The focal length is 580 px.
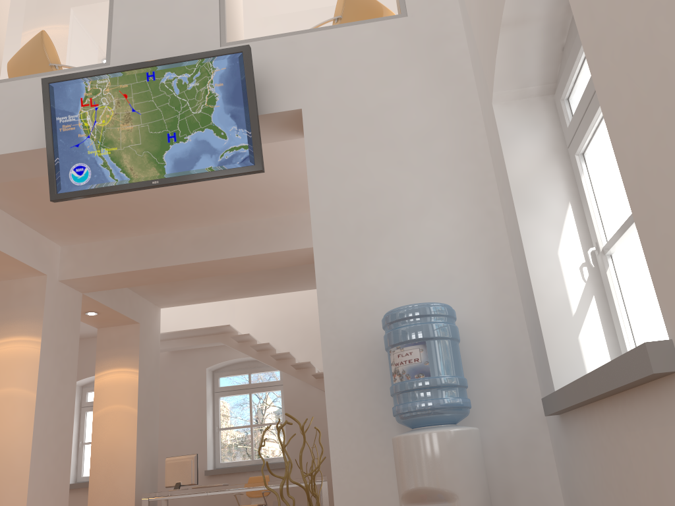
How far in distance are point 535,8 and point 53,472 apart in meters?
5.90

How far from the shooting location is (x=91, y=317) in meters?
7.75

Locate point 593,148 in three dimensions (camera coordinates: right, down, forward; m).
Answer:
(1.37, -0.56, 3.12)

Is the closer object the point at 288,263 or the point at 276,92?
the point at 276,92

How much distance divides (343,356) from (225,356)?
7.07 meters

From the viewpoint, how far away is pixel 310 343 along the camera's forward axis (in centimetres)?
980

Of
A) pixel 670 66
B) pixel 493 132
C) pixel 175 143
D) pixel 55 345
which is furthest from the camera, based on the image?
pixel 55 345

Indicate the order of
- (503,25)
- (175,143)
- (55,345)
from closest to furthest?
(503,25) < (175,143) < (55,345)

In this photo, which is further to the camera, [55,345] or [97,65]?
[55,345]

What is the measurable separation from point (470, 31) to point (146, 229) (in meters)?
4.06

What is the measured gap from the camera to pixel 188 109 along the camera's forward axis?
3.70 metres

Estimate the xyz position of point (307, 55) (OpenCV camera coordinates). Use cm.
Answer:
(-20, -134, 394)

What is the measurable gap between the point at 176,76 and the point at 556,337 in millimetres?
2738

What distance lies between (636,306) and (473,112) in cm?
152

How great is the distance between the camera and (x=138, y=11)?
4267 millimetres

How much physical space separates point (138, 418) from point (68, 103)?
5.21 metres

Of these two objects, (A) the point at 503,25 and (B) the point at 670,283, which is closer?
(B) the point at 670,283

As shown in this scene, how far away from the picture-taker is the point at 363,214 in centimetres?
349

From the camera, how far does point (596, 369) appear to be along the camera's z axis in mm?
1901

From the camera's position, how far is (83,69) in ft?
13.6

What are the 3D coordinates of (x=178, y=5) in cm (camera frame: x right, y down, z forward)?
(-115, -179, 424)

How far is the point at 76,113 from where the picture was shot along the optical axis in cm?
377

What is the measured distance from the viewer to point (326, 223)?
11.5 ft
